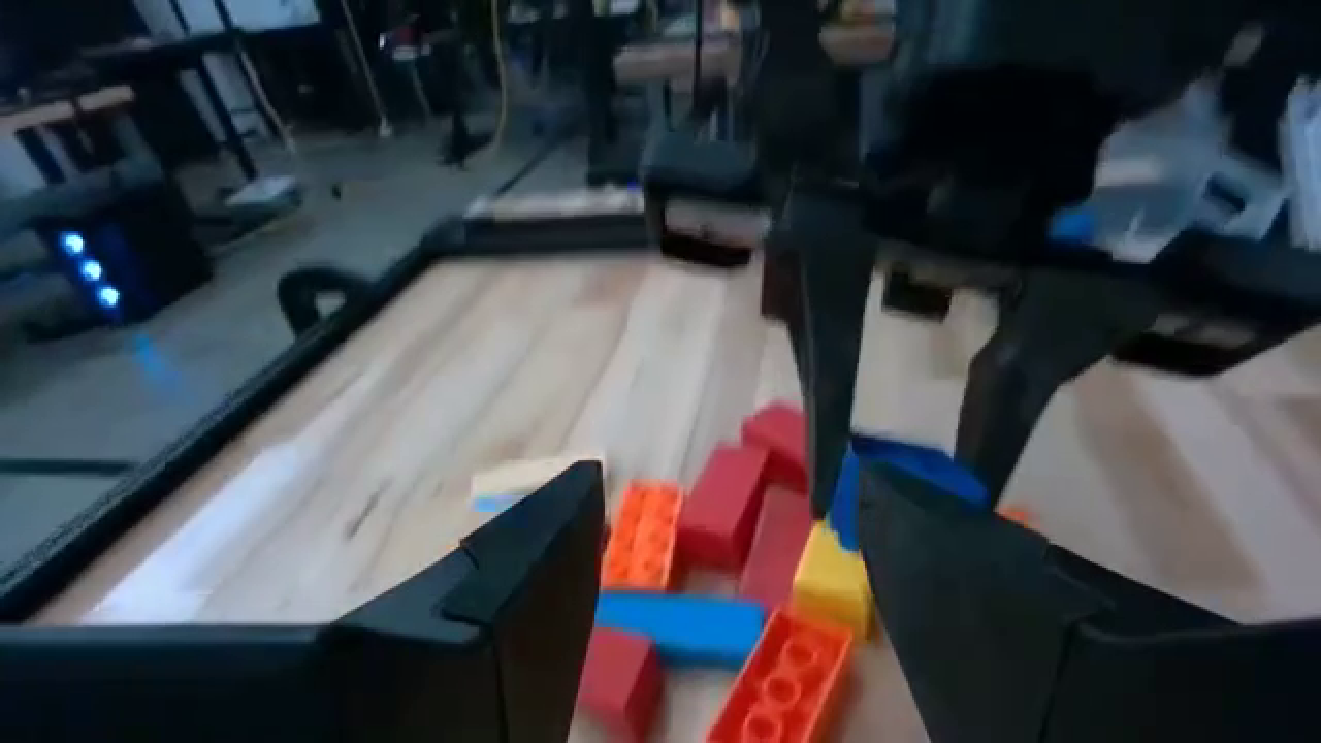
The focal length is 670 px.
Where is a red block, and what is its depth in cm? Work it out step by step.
Location: (723, 504)
Endpoints: (706, 565), (735, 447)
Apparent span = sqrt((735 - 706)^2 + (565 - 447)^2) = 122 px
Actual span: about 6.1 cm
Distance = focal length * actual span / apparent span = 670 * 6.1 / 122 = 33.5 cm
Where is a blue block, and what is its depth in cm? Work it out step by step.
Location: (704, 628)
Endpoints: (676, 664), (681, 596)
Apparent span = sqrt((681 - 676)^2 + (664 - 596)^2) = 68 px
Actual span: about 2.7 cm
Distance = focal length * actual span / apparent span = 670 * 2.7 / 68 = 26.6 cm
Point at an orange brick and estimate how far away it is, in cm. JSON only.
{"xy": [640, 550], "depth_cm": 30.4}
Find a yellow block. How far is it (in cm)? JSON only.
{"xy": [832, 589], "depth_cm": 26.3}
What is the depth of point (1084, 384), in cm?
38.9
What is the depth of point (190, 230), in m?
3.098
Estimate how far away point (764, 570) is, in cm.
29.5
